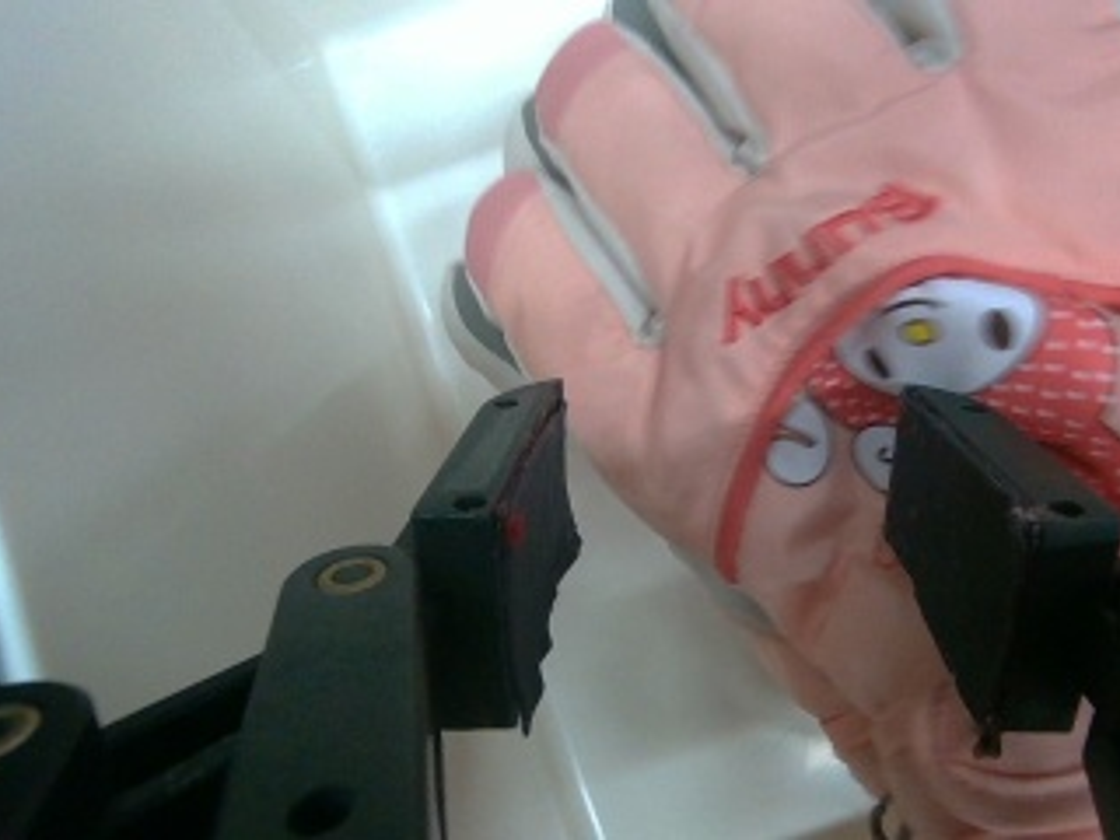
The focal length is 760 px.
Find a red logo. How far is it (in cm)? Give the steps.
Position in the image: (761, 292)
Edge pixels: (724, 315), (911, 191)
Apparent span = √((911 - 724)² + (315 - 191)²) = 224 px
Physical span ≈ 2.5 cm
Distance = focal length × physical span / apparent span = 760 × 2.5 / 224 = 8.5 cm
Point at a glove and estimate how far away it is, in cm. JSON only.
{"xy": [845, 201], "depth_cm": 8.8}
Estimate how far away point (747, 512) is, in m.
0.097
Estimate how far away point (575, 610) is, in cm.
19.4
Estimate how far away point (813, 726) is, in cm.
19.0
